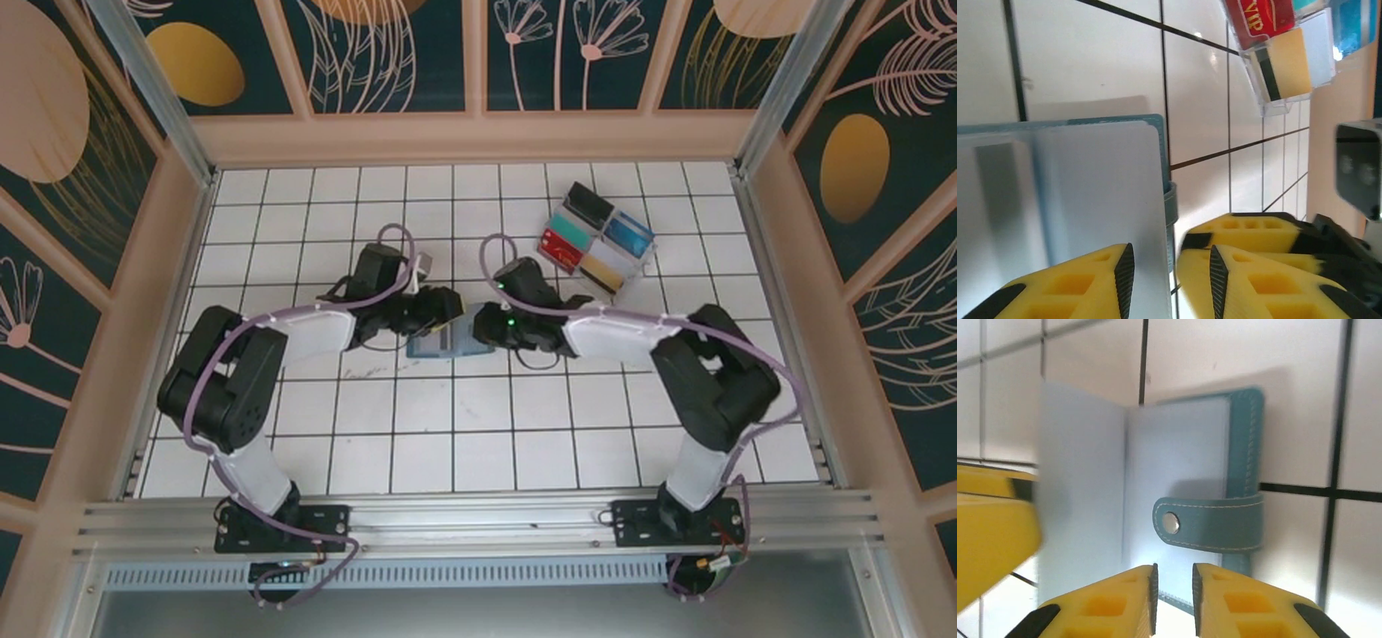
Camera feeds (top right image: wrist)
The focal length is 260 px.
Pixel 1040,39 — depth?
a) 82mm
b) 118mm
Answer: b
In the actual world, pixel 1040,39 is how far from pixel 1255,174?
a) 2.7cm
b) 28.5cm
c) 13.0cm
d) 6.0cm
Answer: b
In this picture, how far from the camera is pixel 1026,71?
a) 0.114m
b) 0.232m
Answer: a
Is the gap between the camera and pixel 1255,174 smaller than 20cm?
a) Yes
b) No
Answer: b
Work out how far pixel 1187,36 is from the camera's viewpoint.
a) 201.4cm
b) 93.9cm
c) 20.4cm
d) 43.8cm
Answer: c
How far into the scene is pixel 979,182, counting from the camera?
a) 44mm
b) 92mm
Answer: b
